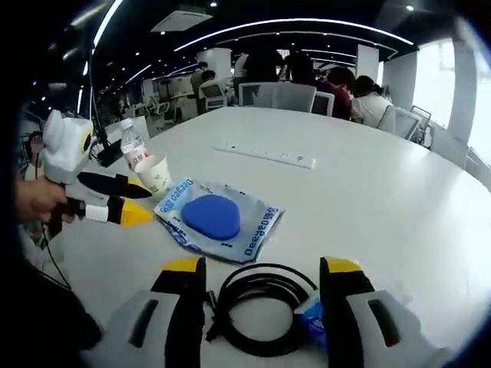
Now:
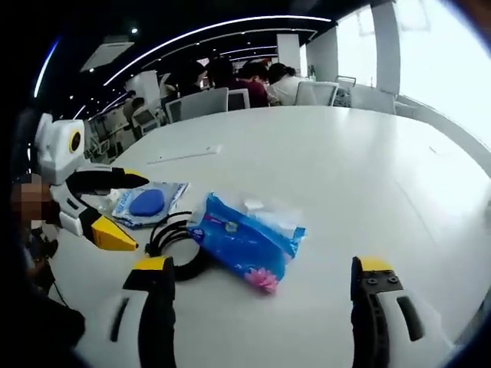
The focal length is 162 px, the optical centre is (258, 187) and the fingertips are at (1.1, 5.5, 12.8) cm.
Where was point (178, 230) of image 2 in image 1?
[262, 286]
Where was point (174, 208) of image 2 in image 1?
[263, 250]
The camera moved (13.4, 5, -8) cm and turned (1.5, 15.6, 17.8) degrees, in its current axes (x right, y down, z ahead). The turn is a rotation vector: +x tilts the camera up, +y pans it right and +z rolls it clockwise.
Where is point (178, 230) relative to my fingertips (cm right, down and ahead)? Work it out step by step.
Match in image 1: (262, 286)
Lens distortion: too large to triangulate
Depth ≈ 24.8 cm
Right of the camera ≈ -13.7 cm
Down from the camera ≈ 7.5 cm
Offset = (right, down, depth) - fingertips = (-13.7, 7.5, 24.8) - (1.1, 5.5, 12.8) = (-14.8, 2.0, 12.0) cm
Between the fingers? no
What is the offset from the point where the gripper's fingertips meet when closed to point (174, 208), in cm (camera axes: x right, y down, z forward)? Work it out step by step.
Match in image 1: (263, 250)
Lens distortion: too large to triangulate
Depth ≈ 29.6 cm
Right of the camera ≈ -17.0 cm
Down from the camera ≈ 4.3 cm
Offset = (right, down, depth) - fingertips = (-17.0, 4.3, 29.6) - (1.1, 5.5, 12.8) = (-18.1, -1.2, 16.8) cm
Between the fingers? no
